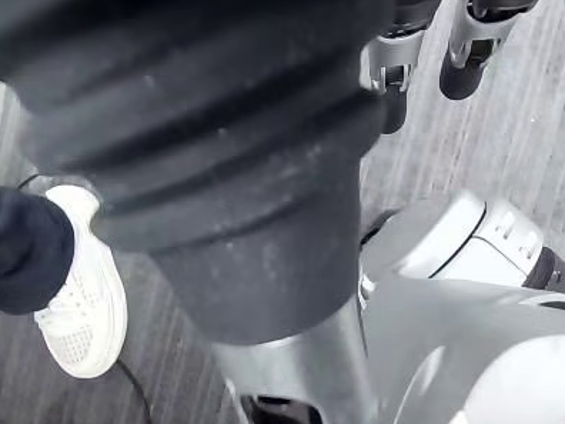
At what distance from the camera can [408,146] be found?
1.956ft

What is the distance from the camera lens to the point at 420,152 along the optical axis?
595 millimetres

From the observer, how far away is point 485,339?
0.350 feet

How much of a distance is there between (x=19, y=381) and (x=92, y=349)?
0.143m

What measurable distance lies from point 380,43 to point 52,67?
0.462ft

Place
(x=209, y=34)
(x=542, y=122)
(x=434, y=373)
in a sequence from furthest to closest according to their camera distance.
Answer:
(x=542, y=122)
(x=434, y=373)
(x=209, y=34)

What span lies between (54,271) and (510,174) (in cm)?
62.2

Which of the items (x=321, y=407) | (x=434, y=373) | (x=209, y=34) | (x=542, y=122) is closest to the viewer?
(x=209, y=34)

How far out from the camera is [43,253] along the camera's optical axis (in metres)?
0.534

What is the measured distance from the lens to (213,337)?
0.065 m

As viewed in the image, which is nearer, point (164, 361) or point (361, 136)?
point (361, 136)

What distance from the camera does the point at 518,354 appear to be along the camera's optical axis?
95mm

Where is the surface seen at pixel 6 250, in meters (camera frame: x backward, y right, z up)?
(-0.467, -0.306, -0.043)

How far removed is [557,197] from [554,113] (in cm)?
11.1

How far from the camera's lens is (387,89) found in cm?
18.6

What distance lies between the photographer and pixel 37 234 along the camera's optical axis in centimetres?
52.1

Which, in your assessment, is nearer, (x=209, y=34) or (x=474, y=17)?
(x=209, y=34)

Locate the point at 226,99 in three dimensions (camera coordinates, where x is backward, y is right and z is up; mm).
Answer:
(-48, -6, 12)

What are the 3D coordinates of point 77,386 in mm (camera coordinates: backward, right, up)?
(-626, -310, -264)

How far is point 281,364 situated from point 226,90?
0.041 metres

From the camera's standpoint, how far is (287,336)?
6.2 cm

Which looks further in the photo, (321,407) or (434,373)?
(434,373)

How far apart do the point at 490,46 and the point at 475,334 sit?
0.360 feet
